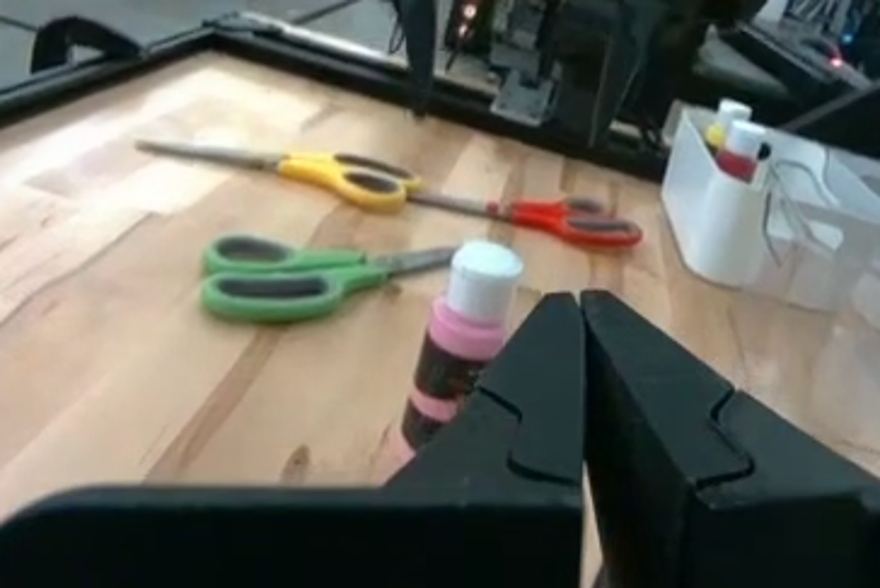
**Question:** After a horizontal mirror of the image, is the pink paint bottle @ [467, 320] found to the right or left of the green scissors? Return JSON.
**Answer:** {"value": "left"}

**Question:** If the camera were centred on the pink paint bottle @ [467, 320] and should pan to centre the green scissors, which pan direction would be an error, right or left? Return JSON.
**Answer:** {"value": "right"}

